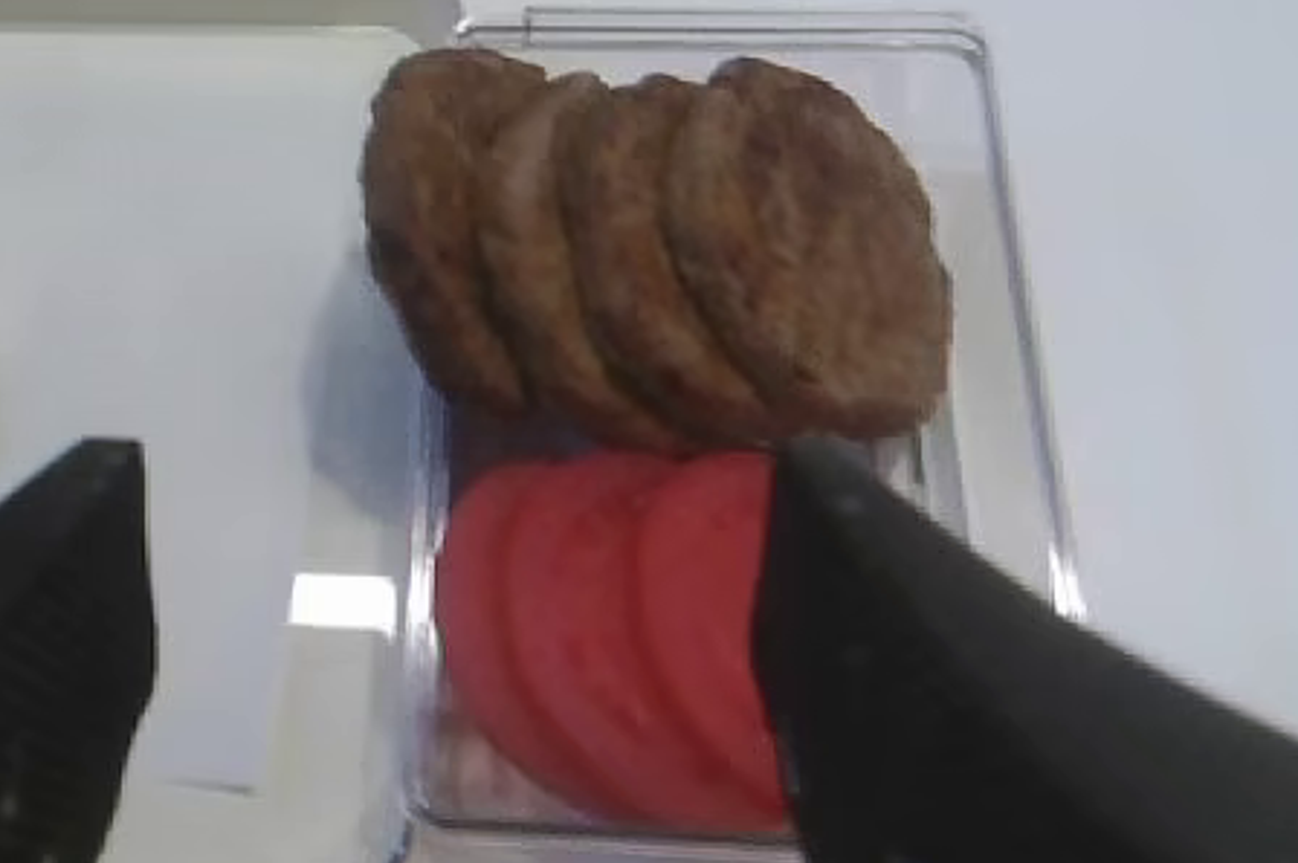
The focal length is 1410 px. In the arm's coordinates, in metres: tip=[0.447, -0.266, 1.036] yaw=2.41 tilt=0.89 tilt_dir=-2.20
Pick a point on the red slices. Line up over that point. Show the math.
Red slices: pixel (609, 621)
Where the gripper would land: (560, 819)
Gap right in the picture ≈ 0.011 m
Gap up in the picture ≈ 0.037 m
Picture right, in the arm's axes = (cos(yaw), sin(yaw)) = (cos(2.41), sin(2.41)) = (-0.744, 0.668)
Picture up, in the arm's axes = (-sin(yaw), cos(yaw)) = (-0.668, -0.744)
Move = gap right · picture right + gap up · picture up = 0.011 · (-0.744, 0.668) + 0.037 · (-0.668, -0.744) = (-0.033, -0.020) m
Goal = tip + move = (0.447, -0.266) + (-0.033, -0.020) = (0.414, -0.286) m
Distance to move = √((-0.033)² + (-0.020)²) = 0.039 m
Lined up already (within 0.02 m)? 0.039 ≥ 0.02, so no
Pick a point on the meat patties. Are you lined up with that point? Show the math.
Meat patties: pixel (682, 247)
Where the gripper would land: (560, 819)
Gap right in the picture ≈ 0.032 m
Gap up in the picture ≈ 0.115 m
Picture right, in the arm's axes = (cos(yaw), sin(yaw)) = (cos(2.41), sin(2.41)) = (-0.744, 0.668)
Picture up, in the arm's axes = (-sin(yaw), cos(yaw)) = (-0.668, -0.744)
Move = gap right · picture right + gap up · picture up = 0.032 · (-0.744, 0.668) + 0.115 · (-0.668, -0.744) = (-0.101, -0.064) m
Goal = tip + move = (0.447, -0.266) + (-0.101, -0.064) = (0.346, -0.330) m
Distance to move = √((-0.101)² + (-0.064)²) = 0.120 m
Lined up (within 0.02 m)? 0.120 ≥ 0.02, so no
